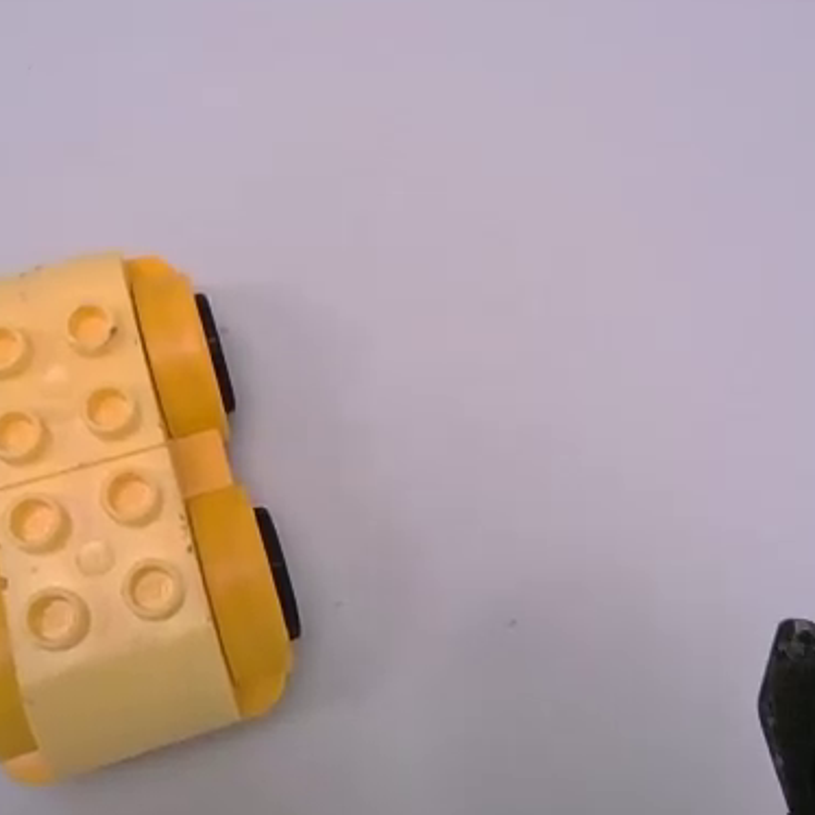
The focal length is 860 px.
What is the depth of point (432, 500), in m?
0.190
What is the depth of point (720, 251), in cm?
21.9
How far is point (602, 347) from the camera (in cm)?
20.7
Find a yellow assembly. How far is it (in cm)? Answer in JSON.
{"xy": [120, 617], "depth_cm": 13.9}
